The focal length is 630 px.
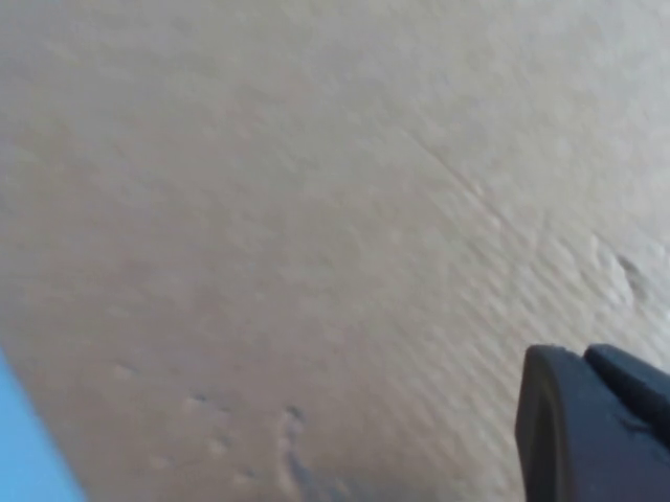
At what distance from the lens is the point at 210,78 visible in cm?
17.9

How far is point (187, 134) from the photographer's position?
0.170 m

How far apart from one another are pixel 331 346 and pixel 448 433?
0.105 feet

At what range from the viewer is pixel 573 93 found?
0.594 feet

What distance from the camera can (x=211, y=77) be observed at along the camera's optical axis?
179 mm

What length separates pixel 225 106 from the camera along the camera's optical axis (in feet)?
0.573

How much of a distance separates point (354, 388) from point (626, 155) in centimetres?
9.8

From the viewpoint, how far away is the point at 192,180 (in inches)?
6.43

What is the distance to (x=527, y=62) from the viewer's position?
18.6 centimetres

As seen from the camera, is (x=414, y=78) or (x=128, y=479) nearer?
(x=128, y=479)

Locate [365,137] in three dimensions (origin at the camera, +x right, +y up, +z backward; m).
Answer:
(0.008, 0.032, -0.172)

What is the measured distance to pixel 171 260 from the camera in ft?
0.501

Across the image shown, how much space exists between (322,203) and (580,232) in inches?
2.56

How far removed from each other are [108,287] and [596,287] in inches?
4.58

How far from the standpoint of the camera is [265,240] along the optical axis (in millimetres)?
156

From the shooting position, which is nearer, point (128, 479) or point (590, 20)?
point (128, 479)

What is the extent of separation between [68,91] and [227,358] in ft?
0.293

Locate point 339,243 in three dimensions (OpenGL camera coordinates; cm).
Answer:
(0.1, 0.4, -15.7)

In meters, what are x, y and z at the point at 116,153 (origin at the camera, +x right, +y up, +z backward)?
(-0.057, 0.027, -0.166)

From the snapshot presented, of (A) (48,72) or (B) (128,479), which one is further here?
(A) (48,72)

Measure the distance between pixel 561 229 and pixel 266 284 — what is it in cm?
7.5
